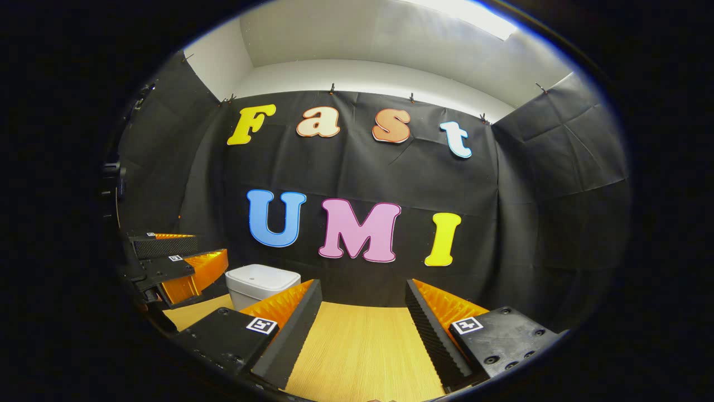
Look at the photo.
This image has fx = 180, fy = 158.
(1) How far does the camera sit from the spot at pixel (489, 201)? No need to be exact.
Solution: ~36 inches
(2) Is the spot at pixel (293, 145) more distant from the camera than 20 inches?
Solution: yes
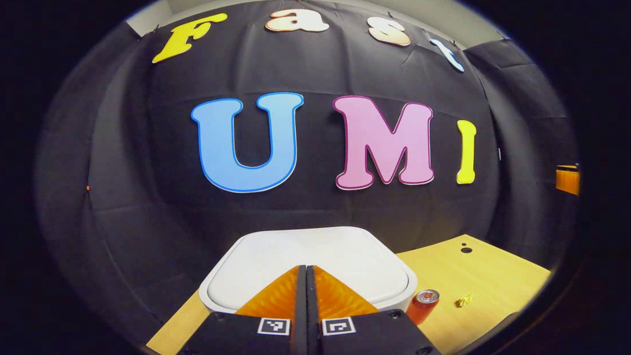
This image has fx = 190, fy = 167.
(3) How far does the camera sit from the spot at pixel (180, 137)? No need to be exact.
Solution: ~18 inches
(4) Is the spot at pixel (210, 68) more distant from the camera than 30 inches?
Solution: no
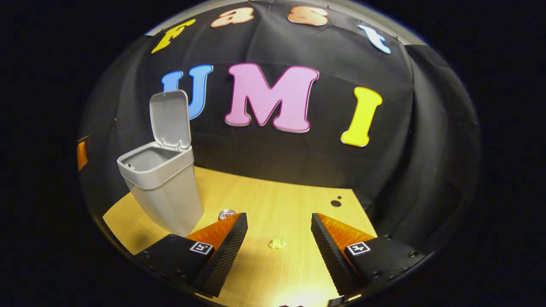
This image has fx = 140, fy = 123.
(5) How far does the camera sit from the spot at pixel (325, 143)? No need to be exact.
Solution: ~25 inches
(6) Is the spot at pixel (253, 226) more distant from the camera than 10 inches?
Solution: yes
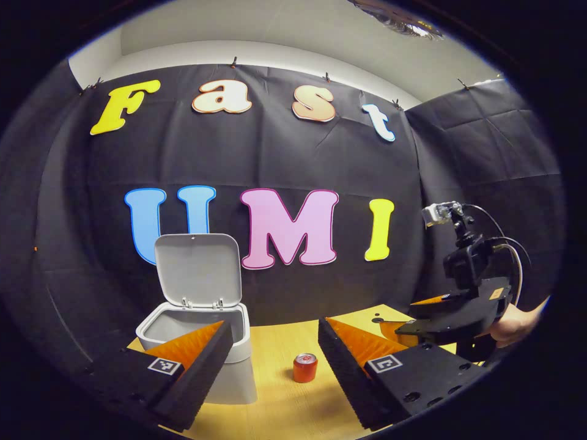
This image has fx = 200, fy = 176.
(7) How far does the camera sit from the spot at pixel (380, 340)? No need to be exact.
Solution: ~4 inches
(8) Is the spot at pixel (220, 269) more distant from the camera than 7 inches?
Solution: yes
